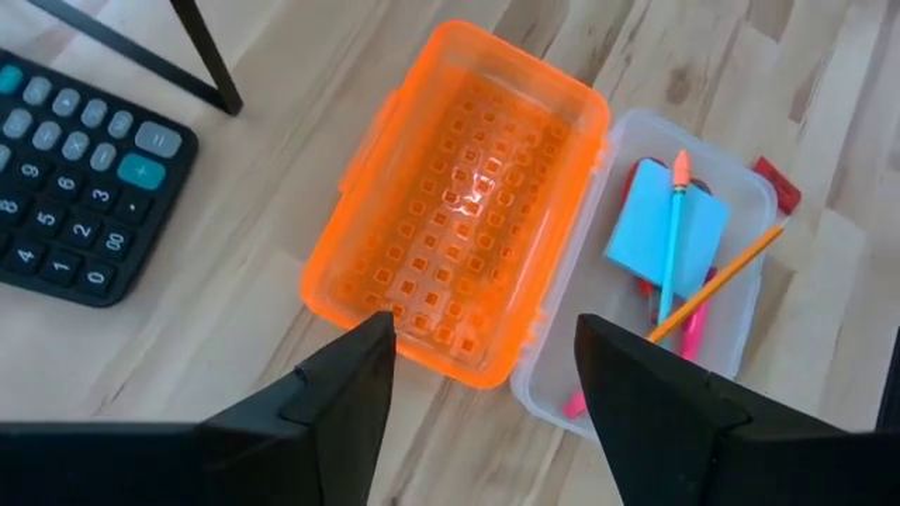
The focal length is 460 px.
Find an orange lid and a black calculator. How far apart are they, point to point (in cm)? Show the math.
Orange lid: at (442, 241), depth ≈ 30.9 cm
Black calculator: at (99, 156), depth ≈ 26.1 cm
Gap across the image ≈ 20.4 cm
Depth gap = 30.9 − 26.1 = 4.8 cm
Distance = √(gap across the image² + depth gap²) = √(20.4² + 4.8²) = 21.0 cm
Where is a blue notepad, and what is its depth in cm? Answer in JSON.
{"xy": [636, 248], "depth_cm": 31.0}
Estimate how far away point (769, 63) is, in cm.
39.9
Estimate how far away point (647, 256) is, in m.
0.310
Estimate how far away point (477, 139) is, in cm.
32.7
